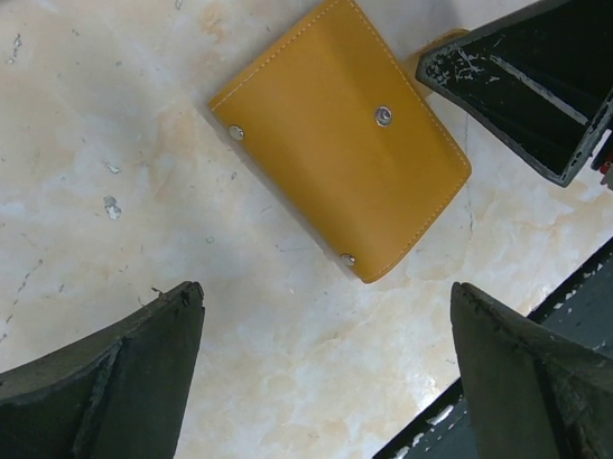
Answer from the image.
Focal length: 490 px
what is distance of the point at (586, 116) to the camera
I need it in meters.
about 0.157 meters

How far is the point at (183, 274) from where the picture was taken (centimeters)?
about 20.0 centimeters

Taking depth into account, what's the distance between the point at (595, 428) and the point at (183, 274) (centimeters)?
about 16.1 centimeters

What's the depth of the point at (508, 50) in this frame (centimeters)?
about 17.2 centimeters

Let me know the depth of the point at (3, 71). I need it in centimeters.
about 17.5 centimeters

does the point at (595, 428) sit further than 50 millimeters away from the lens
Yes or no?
yes

